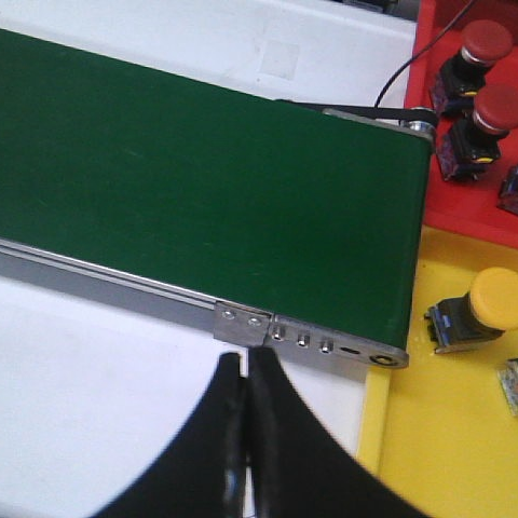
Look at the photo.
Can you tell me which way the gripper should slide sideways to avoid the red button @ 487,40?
left
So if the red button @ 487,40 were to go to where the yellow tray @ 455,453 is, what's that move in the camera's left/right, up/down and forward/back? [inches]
1.7 left, 11.2 down, 2.1 back
